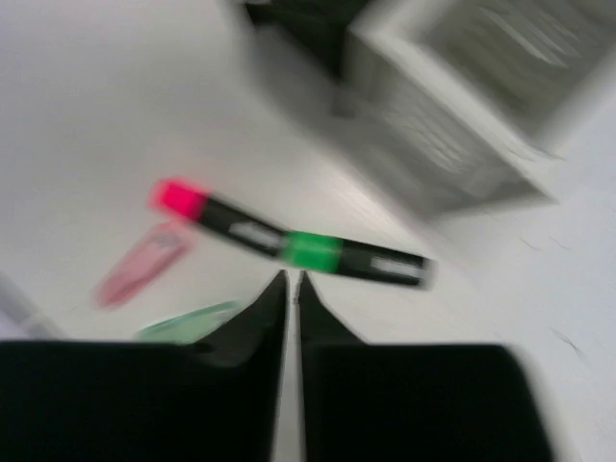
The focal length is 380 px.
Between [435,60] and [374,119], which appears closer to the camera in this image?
[435,60]

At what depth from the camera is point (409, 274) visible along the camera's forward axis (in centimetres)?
27.5

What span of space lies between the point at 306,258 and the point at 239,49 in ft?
0.559

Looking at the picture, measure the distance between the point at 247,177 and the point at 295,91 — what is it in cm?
7.6

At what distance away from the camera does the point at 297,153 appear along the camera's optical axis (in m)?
0.289

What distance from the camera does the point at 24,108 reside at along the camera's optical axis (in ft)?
0.976

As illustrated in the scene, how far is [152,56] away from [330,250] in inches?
8.14

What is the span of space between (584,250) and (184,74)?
335mm

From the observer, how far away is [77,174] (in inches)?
11.66

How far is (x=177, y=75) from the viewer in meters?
0.293

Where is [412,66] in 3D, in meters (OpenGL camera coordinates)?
(0.044, 0.072, -0.158)

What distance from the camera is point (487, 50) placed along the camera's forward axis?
0.239 meters

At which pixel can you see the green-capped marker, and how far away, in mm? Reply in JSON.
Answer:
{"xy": [357, 258], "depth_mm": 274}

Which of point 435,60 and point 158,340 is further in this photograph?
point 158,340

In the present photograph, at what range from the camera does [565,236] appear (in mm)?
281

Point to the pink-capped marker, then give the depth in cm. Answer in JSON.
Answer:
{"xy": [218, 214], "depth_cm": 27.8}

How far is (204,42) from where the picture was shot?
292 mm

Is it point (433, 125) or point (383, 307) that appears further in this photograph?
point (383, 307)

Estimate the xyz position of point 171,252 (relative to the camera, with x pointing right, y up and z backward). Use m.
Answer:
(-0.104, -0.012, -0.286)
